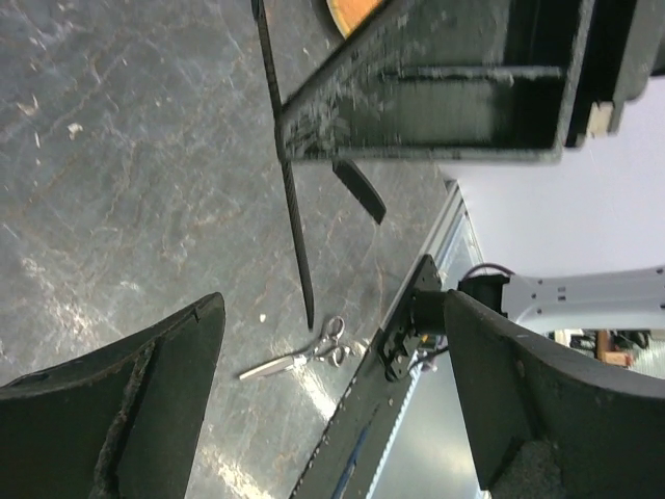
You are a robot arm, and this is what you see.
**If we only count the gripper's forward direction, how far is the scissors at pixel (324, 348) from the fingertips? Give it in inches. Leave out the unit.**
4.5

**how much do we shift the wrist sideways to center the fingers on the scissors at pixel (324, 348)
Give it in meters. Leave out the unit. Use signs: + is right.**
-0.013

